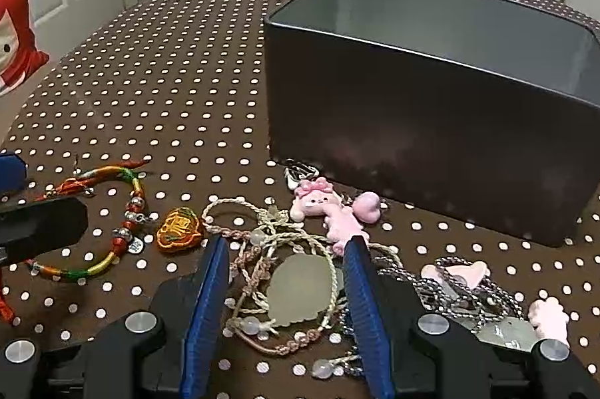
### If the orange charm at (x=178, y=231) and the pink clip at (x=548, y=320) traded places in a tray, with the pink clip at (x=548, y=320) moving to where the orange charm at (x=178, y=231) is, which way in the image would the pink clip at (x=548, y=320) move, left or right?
Left

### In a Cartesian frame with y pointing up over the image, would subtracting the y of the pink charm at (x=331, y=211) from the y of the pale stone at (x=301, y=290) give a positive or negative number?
Negative

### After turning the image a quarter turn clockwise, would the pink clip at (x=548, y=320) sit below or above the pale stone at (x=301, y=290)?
Below

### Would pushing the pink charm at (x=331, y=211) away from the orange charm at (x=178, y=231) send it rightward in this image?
Yes

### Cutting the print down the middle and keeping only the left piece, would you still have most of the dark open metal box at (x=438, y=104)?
No

